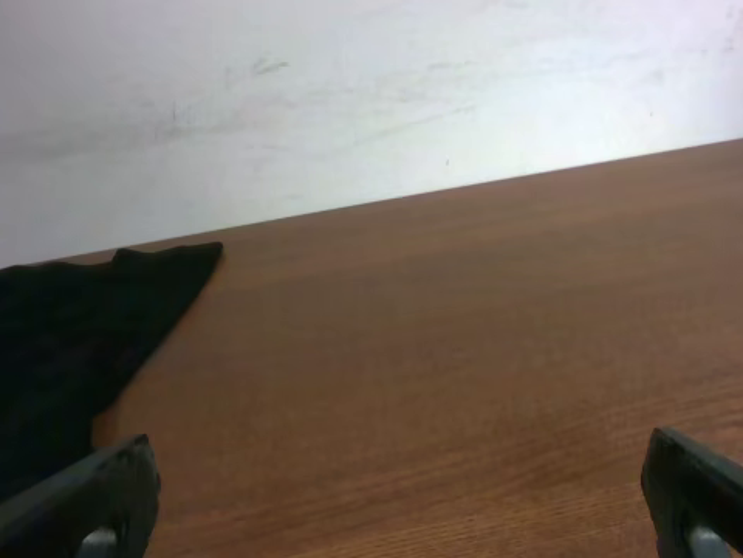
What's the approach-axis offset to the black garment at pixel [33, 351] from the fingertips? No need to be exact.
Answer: 11 inches
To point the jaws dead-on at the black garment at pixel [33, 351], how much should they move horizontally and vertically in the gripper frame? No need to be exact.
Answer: left: 12 inches, then down: 6 inches
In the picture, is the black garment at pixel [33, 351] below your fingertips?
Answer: no
